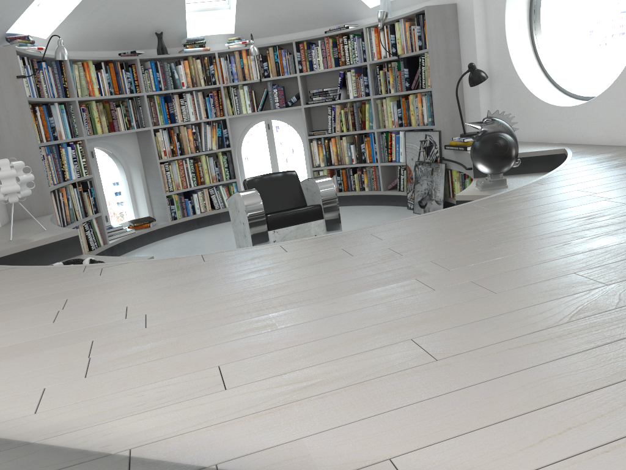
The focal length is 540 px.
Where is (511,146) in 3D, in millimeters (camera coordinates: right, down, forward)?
(1381, -502, 3771)

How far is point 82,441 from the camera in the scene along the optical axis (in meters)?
1.11

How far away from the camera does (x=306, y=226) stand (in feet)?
15.2

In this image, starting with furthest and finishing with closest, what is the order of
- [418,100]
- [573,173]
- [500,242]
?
[418,100] → [573,173] → [500,242]

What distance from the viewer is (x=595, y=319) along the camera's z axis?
133 centimetres

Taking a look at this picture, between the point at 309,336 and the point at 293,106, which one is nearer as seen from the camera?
the point at 309,336

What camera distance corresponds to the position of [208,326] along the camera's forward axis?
1631 mm

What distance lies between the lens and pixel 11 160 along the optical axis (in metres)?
4.41

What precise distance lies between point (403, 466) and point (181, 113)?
6020mm

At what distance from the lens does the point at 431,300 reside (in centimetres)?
159

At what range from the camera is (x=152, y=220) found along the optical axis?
6184mm

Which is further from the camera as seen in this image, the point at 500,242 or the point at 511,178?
the point at 511,178

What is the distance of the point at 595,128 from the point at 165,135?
4.41 metres

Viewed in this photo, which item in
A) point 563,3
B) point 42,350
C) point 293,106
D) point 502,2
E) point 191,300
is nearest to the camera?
point 42,350

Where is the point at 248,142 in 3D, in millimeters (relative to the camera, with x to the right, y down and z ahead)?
(-3714, -4398, 31208)

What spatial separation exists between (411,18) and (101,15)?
3.20 meters

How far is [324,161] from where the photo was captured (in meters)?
6.72

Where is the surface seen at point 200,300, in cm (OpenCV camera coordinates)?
(-39, 28, 188)

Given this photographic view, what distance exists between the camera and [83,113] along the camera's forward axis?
5428 mm

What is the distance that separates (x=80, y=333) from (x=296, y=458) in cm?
104

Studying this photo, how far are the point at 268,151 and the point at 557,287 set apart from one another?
30651mm

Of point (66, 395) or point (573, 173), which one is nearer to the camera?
point (66, 395)

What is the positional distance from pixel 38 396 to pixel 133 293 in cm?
74
